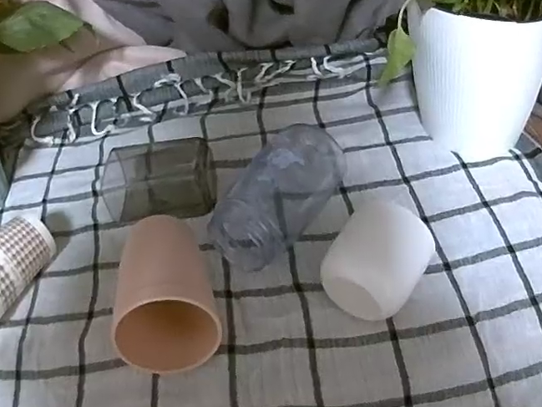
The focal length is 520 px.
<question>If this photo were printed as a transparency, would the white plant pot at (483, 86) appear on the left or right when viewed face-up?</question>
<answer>right</answer>
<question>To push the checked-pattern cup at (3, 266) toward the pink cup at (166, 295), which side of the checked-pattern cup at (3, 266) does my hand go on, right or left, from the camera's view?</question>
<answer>left</answer>
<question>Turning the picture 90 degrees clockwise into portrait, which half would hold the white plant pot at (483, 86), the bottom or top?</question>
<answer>bottom</answer>
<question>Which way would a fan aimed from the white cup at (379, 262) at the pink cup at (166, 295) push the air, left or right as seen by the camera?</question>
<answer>left</answer>
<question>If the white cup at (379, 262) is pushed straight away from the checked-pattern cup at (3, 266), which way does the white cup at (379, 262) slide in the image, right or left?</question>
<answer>right</answer>
